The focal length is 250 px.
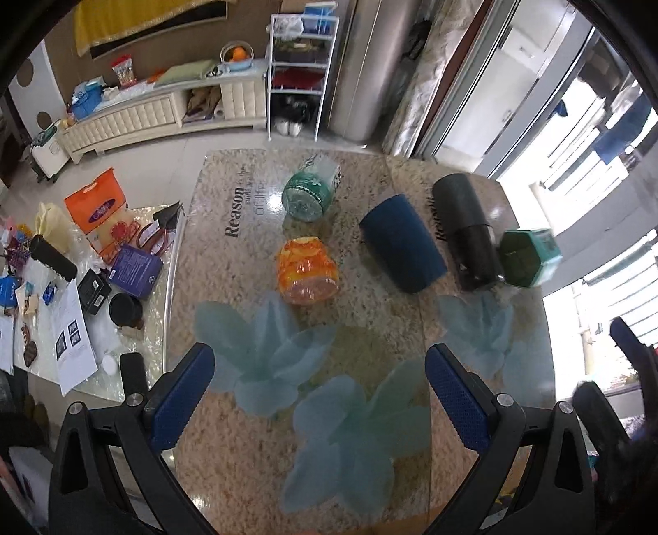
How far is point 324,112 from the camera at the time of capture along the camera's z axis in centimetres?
134.5

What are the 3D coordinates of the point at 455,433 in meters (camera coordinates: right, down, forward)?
(0.177, 0.214, 0.255)

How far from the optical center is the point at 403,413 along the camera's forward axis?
0.262 m

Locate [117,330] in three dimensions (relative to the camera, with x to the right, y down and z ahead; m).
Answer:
(-0.527, 0.146, 0.474)

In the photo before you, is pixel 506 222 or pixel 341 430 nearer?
pixel 341 430

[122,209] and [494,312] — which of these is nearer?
[494,312]

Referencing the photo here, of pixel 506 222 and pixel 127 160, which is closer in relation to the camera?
pixel 506 222

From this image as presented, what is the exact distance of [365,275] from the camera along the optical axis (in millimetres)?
324

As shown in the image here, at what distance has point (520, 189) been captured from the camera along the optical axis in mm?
1716

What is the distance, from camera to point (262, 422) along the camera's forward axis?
24.0 centimetres

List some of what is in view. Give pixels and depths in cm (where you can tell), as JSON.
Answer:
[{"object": "black tumbler", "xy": [469, 231], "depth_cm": 30.5}, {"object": "low glass side table", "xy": [62, 296]}, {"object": "teal hexagonal cup", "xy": [529, 257], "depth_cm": 29.2}, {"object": "stone table", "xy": [230, 444], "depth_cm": 22.3}, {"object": "orange glass cup", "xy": [306, 268]}, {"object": "dark blue cup", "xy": [402, 243], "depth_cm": 28.3}]

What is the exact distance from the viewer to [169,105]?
43.39 inches

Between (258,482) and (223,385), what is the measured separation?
0.411ft

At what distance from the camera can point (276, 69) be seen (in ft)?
3.574

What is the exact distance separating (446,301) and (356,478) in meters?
0.263

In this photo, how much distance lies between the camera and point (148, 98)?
3.224 ft

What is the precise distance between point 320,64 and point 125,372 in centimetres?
149.3

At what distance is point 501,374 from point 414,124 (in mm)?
1408
